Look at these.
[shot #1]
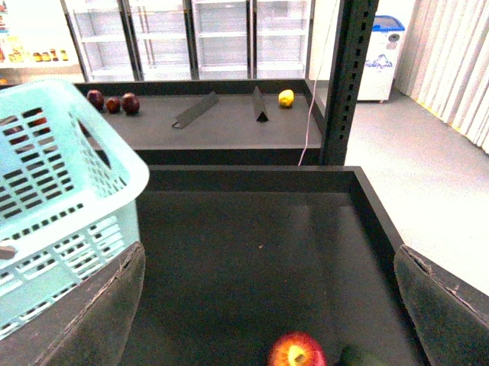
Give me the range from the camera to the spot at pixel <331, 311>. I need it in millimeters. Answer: The depth is 522 mm.
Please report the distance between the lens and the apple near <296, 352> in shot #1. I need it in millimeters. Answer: 401 mm.
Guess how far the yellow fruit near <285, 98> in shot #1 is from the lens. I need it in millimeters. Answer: Somewhere near 1314 mm.
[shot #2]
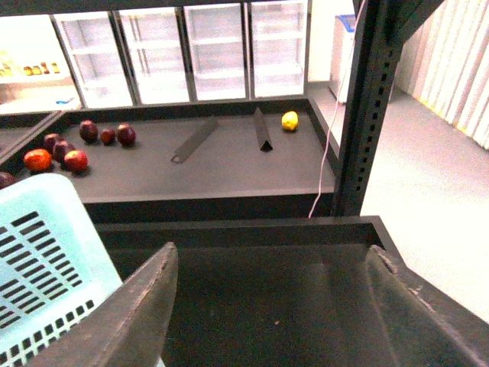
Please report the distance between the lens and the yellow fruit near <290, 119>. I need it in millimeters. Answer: Somewhere near 1241 mm.
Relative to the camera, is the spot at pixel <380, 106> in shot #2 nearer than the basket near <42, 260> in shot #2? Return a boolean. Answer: False
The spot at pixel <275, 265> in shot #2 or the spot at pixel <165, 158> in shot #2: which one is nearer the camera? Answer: The spot at pixel <275, 265> in shot #2, by the look of it.
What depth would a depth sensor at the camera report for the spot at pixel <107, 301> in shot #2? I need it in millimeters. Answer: That's 71 mm.
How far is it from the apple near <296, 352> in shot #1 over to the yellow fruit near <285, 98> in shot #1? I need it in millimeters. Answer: Close to 1099 mm.
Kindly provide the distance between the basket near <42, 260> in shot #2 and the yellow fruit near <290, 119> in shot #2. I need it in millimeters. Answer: Close to 1044 mm.
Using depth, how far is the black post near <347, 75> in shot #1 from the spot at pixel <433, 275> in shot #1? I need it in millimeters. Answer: Looks like 673 mm.
